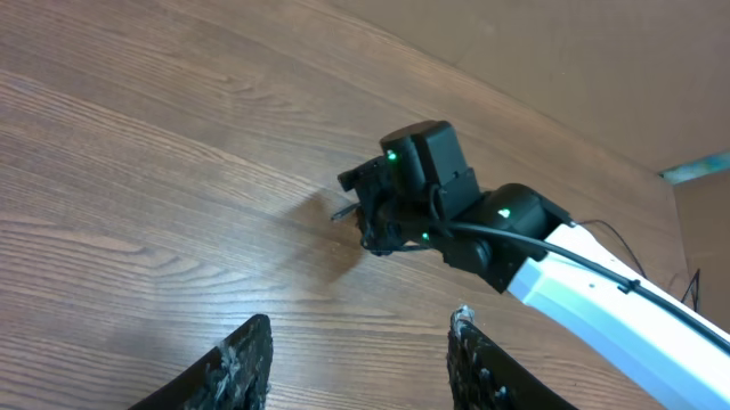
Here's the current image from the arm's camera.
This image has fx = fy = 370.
### How far is the point at (386, 64) from me, looking through this camera? A rough figure will do.
0.72 m

### Now find how far the point at (19, 301) is from the point at (386, 64). A rough figure will do.
0.65 m

### Estimate the distance from the camera to the point at (222, 334). A rough figure will do.
0.46 m

### Am I right that the point at (33, 103) is closer to the camera than the point at (19, 301), or not? Reply YES or NO.
NO

### Give me the range from the camera to the point at (540, 317). A rough figure will do.
0.68 m

